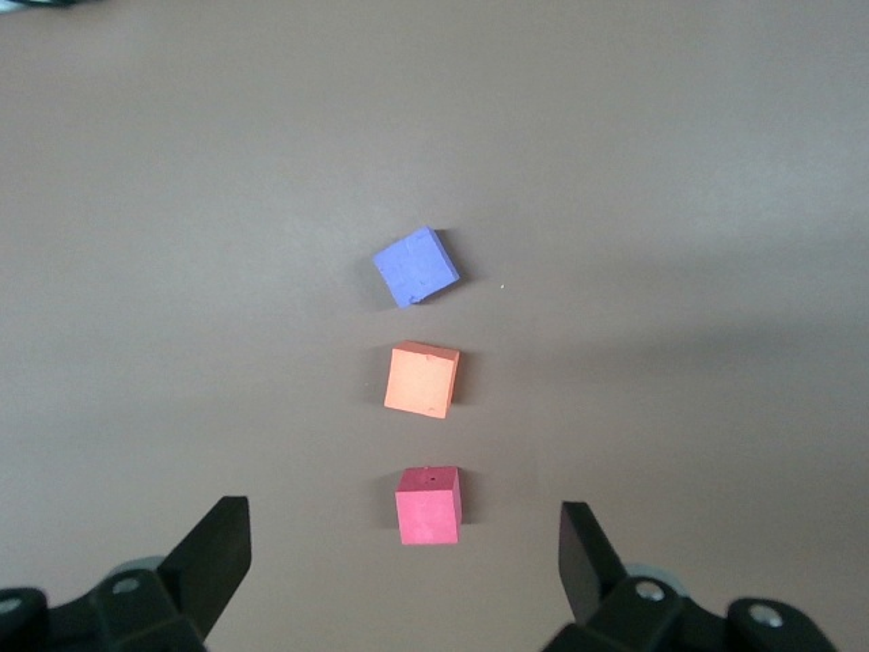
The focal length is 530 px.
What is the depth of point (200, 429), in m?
0.617
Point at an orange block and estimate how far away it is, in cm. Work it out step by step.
Location: (424, 370)
Edge pixels: (415, 412), (427, 345)
Size in the image = √((427 − 415)² + (412 − 345)²) = 68 px
True size ≈ 6.8 cm
Depth = focal length × true size / size in the image = 530 × 6.8 / 68 = 53.0 cm
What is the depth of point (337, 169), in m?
0.553
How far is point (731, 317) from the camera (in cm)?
53.1
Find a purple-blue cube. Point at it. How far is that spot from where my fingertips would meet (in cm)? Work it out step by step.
Where the fingertips would meet: at (405, 530), depth ≈ 16.4 cm
Purple-blue cube: at (414, 265), depth ≈ 50.3 cm
Forward = object depth − fingertip depth = 50.3 − 16.4 = 33.9 cm
Right of the fingertips ≈ -1.3 cm
Down from the fingertips ≈ -12.5 cm
Straight-line distance = √(forward² + right² + down²) = √(33.9² + (-1.3)² + (-12.5)²) = 36.2 cm
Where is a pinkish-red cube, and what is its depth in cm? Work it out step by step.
Location: (427, 492)
Edge pixels: (428, 467), (428, 544)
Size in the image = 544 − 467 = 77 px
True size ≈ 7.8 cm
Depth = focal length × true size / size in the image = 530 × 7.8 / 77 = 53.7 cm
